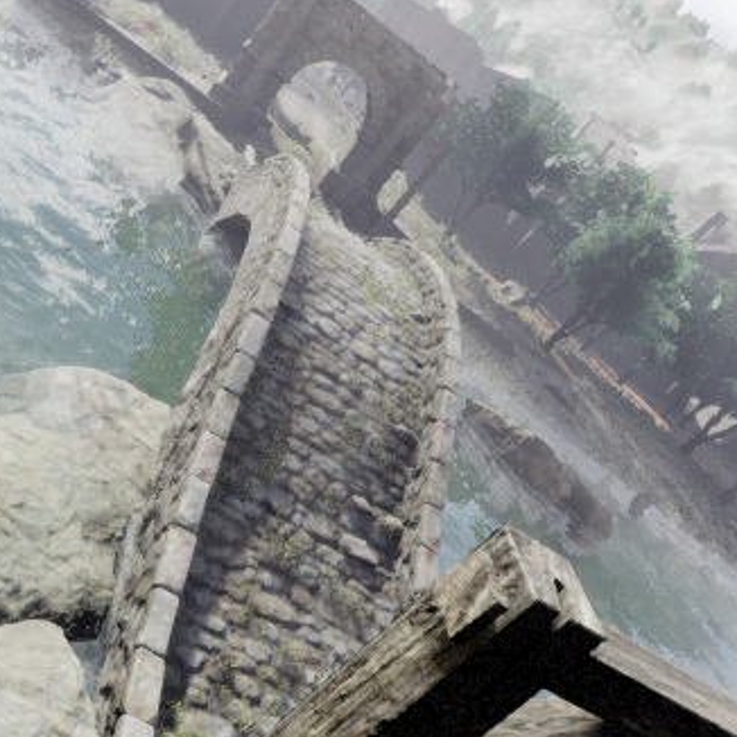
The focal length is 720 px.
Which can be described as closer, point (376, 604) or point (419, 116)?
point (376, 604)

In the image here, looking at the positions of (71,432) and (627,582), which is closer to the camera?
(71,432)

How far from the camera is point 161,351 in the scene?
51.8 feet

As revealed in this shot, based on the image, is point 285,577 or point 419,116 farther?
point 419,116

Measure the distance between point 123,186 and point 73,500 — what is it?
39.7 feet

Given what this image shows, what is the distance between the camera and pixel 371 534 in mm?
11646

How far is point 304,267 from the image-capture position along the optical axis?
521 inches

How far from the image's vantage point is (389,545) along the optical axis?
38.7 feet

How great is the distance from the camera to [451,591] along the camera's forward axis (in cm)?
235

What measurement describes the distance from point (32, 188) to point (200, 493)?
11.5m

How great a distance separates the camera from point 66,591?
8.07m

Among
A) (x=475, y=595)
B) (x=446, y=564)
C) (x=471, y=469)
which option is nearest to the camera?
(x=475, y=595)

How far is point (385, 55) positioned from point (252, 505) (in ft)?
68.8

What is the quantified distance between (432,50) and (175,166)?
61.1 meters

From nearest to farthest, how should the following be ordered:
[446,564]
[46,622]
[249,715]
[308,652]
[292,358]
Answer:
[46,622] → [249,715] → [308,652] → [292,358] → [446,564]

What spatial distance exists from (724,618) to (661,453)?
9.59 m

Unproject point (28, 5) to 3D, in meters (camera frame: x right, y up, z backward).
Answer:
(-11.54, 12.27, -21.65)

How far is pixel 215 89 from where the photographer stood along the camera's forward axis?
26.0 meters

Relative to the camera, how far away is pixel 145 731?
7.02 m

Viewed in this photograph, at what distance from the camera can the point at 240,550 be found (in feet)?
32.6

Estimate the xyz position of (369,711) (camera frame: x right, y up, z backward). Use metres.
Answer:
(-0.02, -1.03, -2.47)

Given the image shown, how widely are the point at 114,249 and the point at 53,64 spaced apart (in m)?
8.19

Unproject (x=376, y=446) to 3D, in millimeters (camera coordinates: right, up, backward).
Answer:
(44, -1170, -12276)
